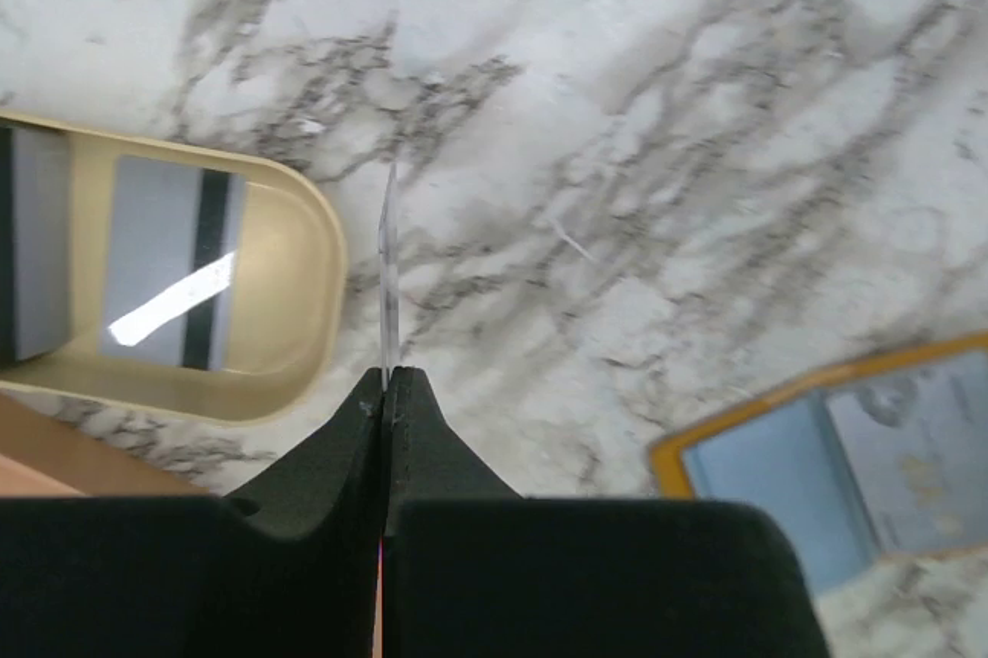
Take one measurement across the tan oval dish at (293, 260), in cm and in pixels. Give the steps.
True size ~ 10.7 cm
Opposite edges: (71, 394), (118, 134)
Apparent size = sqrt((118 - 71)**2 + (394 - 134)**2) = 264 px
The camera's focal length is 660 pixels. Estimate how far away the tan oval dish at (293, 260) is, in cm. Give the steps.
Distance = focal length * true size / apparent size = 660 * 10.7 / 264 = 26.7 cm
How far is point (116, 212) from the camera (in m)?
0.27
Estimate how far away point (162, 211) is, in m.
0.28
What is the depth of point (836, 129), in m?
0.28
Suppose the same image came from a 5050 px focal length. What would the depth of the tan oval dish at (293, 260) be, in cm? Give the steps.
Distance = focal length * true size / apparent size = 5050 * 10.7 / 264 = 204.7 cm
